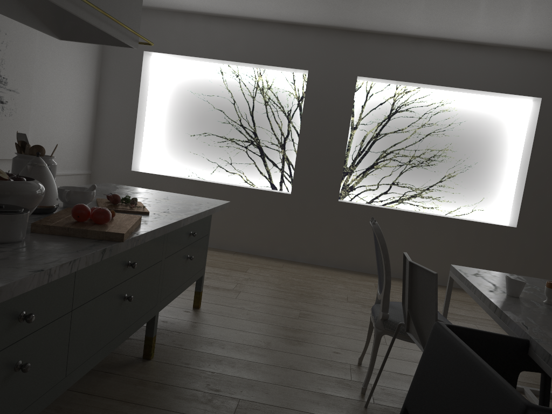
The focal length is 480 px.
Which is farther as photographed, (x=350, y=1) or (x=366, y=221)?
(x=366, y=221)

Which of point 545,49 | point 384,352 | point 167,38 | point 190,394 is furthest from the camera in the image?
point 167,38

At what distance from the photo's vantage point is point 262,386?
223 cm

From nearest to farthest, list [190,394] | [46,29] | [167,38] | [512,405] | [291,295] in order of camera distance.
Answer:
1. [512,405]
2. [190,394]
3. [46,29]
4. [291,295]
5. [167,38]

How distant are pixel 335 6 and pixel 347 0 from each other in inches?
7.6

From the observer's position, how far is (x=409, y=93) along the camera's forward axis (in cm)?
509

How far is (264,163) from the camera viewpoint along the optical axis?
536cm

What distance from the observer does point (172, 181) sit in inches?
200

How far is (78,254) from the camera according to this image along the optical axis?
52.9 inches

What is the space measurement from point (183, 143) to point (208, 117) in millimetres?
412

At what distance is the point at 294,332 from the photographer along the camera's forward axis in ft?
9.75

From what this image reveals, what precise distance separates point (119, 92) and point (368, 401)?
4145 millimetres

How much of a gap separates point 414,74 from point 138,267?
3648 millimetres

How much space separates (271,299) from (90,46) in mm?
3203

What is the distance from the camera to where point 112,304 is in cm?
180

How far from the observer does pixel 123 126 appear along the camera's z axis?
5103 millimetres

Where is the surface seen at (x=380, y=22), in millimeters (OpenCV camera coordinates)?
(945, -1667, 4329)

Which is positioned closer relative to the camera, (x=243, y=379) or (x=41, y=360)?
(x=41, y=360)

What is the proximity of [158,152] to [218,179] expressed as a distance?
768mm

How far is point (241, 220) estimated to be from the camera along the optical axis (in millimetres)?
5032

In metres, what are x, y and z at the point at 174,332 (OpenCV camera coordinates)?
(-0.57, 0.71, 2.72)

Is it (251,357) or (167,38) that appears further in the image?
(167,38)

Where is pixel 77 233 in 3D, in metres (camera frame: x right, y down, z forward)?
(-0.64, 0.09, 1.55)
